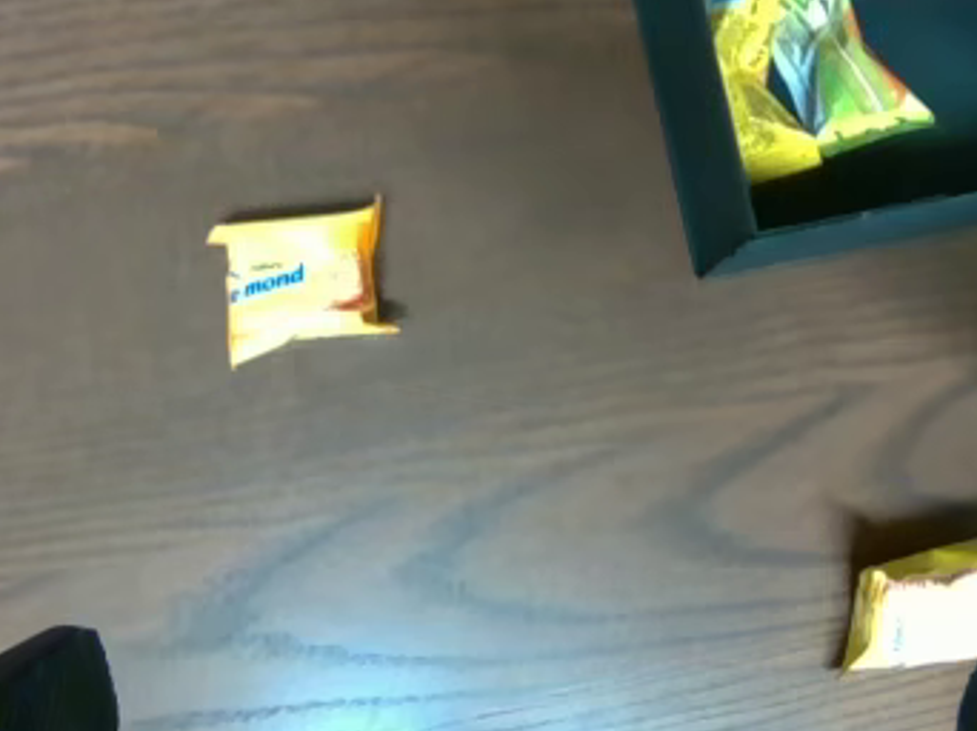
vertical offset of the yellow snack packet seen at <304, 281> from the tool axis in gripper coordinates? It's 7.0 centimeters down in the gripper's frame.
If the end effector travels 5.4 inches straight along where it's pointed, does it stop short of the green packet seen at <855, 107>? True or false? true
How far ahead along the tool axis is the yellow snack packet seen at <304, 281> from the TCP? Approx. 28.6 centimeters.
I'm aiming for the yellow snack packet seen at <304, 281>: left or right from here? The answer is left.
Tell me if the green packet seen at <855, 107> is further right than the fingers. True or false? true
